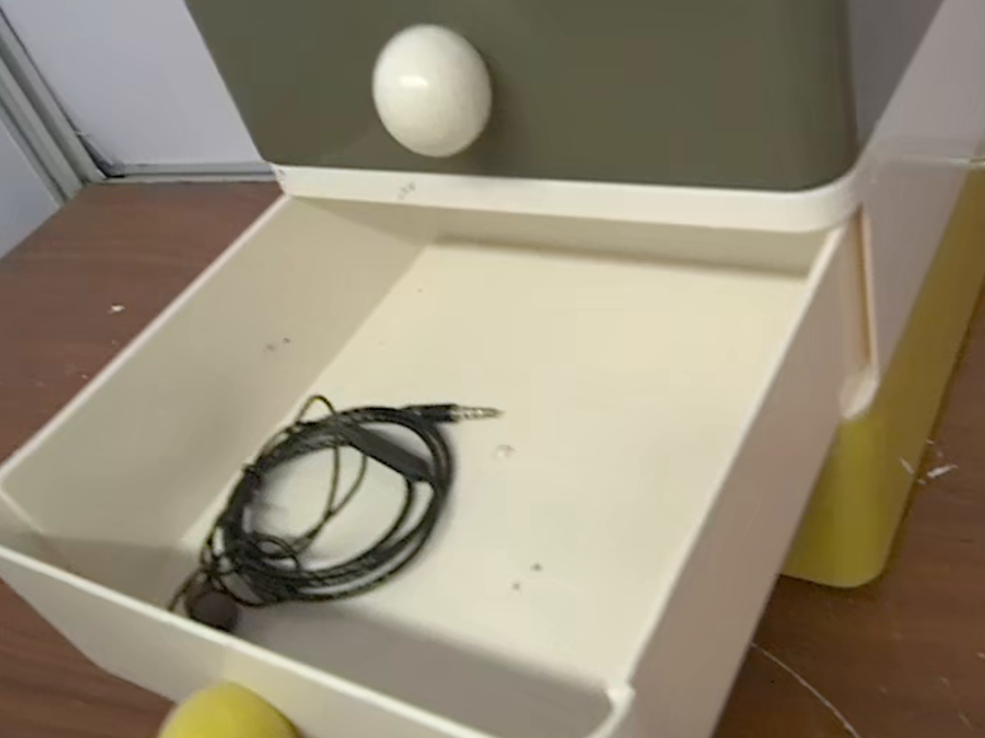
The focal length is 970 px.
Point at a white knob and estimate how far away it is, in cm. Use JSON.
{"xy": [430, 89], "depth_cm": 23.7}
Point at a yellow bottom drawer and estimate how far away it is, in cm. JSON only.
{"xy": [886, 475], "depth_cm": 31.8}
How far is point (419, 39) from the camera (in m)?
0.236
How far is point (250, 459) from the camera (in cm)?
32.9
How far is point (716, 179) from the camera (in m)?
0.242
